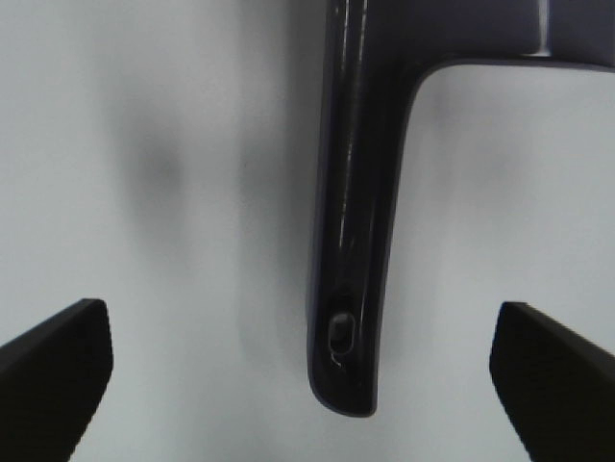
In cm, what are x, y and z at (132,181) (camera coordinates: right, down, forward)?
(-6.8, -1.1, 18.7)

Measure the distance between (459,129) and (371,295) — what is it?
7.6 centimetres

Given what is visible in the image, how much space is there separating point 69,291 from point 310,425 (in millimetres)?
125

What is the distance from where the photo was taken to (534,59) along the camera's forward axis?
0.17 m

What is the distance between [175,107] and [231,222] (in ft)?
0.16

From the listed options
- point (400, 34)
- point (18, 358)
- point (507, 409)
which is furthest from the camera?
point (400, 34)

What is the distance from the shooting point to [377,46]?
0.17m

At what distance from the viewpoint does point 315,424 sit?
0.743 ft

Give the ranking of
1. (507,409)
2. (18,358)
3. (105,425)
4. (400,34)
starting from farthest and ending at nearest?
(105,425)
(400,34)
(507,409)
(18,358)

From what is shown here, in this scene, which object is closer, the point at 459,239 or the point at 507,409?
the point at 507,409

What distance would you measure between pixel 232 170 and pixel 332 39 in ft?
0.20

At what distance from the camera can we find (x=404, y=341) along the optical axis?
215mm

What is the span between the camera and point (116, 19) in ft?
0.56

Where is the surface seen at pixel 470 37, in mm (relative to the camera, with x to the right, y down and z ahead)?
(59, -62, 171)

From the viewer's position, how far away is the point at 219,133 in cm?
18.4

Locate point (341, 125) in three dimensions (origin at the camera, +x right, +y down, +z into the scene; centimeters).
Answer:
(1.3, -3.1, 17.7)

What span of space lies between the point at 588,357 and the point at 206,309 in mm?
150

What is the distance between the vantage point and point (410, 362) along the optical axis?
218 millimetres

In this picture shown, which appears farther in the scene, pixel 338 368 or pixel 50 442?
pixel 338 368

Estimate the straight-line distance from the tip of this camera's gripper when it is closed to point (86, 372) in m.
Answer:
0.05

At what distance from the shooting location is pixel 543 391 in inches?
3.96

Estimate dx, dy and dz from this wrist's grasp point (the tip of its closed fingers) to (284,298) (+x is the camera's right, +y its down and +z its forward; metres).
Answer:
(-0.009, 0.007, 0.085)

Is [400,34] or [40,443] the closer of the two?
[40,443]

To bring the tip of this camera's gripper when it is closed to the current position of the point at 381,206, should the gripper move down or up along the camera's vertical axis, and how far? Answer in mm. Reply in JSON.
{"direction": "up", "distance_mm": 33}

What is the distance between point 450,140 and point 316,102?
5.5 centimetres

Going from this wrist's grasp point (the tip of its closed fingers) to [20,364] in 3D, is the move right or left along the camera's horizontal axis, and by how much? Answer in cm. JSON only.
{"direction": "left", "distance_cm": 5.0}

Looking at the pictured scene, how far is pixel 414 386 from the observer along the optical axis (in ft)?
0.73
